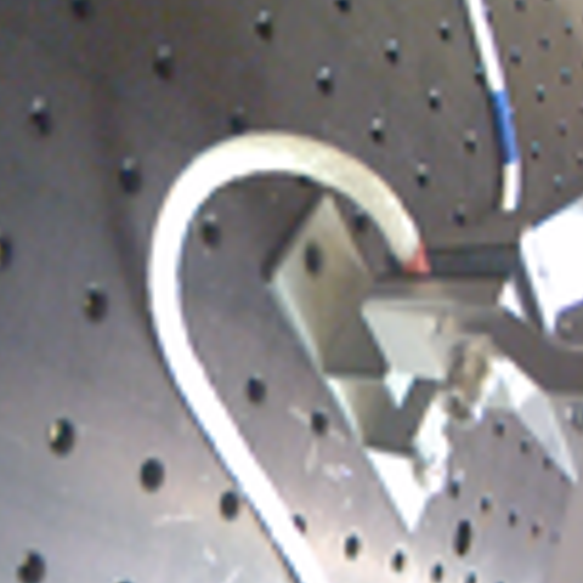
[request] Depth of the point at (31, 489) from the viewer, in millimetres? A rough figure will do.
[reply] About 124mm.
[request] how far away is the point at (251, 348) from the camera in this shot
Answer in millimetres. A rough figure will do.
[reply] About 163mm.
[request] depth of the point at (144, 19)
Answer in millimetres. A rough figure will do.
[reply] About 145mm.
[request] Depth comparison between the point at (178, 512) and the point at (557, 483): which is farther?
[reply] The point at (557, 483).
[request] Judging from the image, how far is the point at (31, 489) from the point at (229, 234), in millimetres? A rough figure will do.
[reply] About 71mm.
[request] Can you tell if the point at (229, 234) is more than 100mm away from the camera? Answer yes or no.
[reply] Yes.
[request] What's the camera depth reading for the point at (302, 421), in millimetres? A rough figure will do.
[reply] About 173mm.
